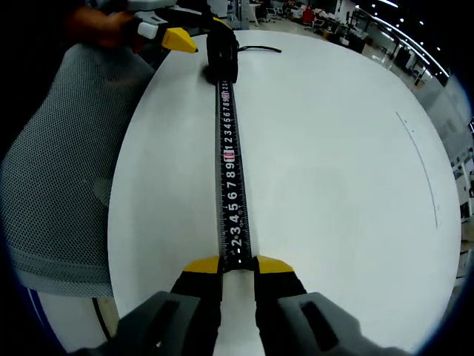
A grasp on the numbered dark blade requires a jaw opening of about 2.3 cm.
The distance from the camera to the numbered dark blade comes out to 11.3 cm.
